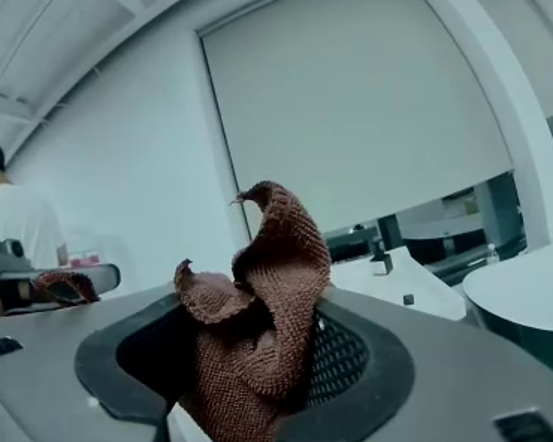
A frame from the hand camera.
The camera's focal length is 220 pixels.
Give the depth of the spot at [220, 212] relative to the camera.
1129 millimeters
Straight-line distance, the spot at [96, 111] to the spot at [332, 247]?
2203 millimeters
In terms of distance from the camera, does the spot at [360, 276] exceed the spot at [314, 94]?
No
Note to self: check how much farther the spot at [332, 247] is from the camera than the spot at [124, 176].
460 millimeters
From the camera, how far is the spot at [189, 91]?
1124 millimeters
3000 millimeters: is the spot at [96, 111] farther than that from the camera?
No
Judging from the image, how far is the spot at [220, 212] from the spot at [314, 94]?
826 millimeters
Checking: how far is the spot at [360, 276] from the spot at [124, 176]?
1491 millimeters
